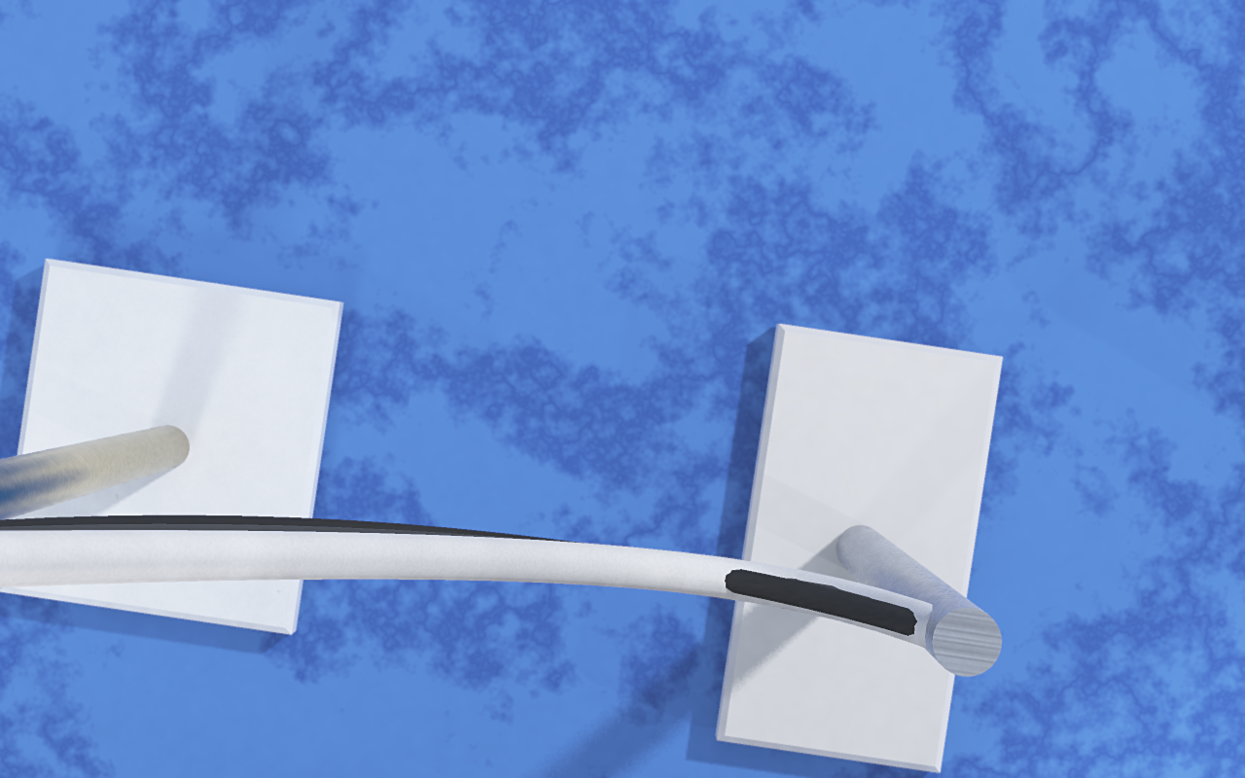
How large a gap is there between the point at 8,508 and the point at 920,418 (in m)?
0.324

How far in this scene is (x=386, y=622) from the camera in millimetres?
821

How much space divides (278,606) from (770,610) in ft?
0.482

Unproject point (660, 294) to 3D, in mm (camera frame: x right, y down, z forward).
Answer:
(12, -29, 820)

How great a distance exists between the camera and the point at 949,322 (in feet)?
2.691

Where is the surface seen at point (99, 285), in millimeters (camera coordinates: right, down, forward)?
(-156, -31, 804)

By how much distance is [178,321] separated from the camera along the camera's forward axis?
0.804 meters

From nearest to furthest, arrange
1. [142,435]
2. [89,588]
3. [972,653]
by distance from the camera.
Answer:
[972,653], [142,435], [89,588]

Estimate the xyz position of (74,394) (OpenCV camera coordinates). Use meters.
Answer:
(-0.163, 0.002, 0.805)

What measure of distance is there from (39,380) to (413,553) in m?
0.276

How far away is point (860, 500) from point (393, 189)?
169mm

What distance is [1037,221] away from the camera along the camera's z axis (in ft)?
2.689

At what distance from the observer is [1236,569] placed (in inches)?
32.37

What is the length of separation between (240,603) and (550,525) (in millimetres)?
96

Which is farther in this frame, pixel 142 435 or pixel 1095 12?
pixel 1095 12

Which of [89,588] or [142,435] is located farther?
[89,588]

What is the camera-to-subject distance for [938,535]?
807mm

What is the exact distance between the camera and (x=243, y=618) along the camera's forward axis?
0.806 meters

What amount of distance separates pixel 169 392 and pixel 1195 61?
0.325m

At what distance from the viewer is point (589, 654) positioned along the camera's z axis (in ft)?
2.697

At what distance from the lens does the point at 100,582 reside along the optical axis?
0.480 m

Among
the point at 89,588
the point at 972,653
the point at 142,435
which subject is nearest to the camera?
the point at 972,653

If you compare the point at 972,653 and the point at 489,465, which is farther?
the point at 489,465
